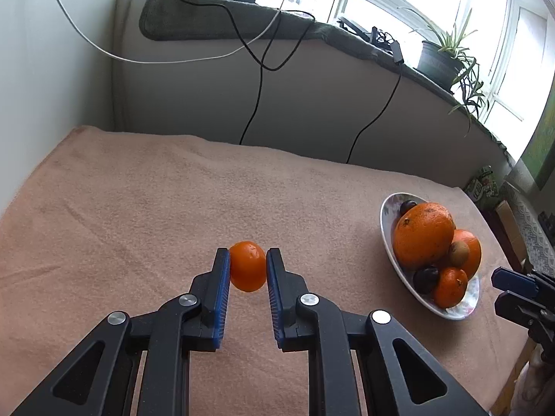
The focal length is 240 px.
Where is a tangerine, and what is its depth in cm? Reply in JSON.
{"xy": [247, 266], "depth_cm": 11.7}
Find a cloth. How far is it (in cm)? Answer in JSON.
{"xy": [119, 208], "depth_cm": 19.0}
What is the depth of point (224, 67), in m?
0.355
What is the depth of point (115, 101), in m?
0.376
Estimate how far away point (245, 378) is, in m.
0.115
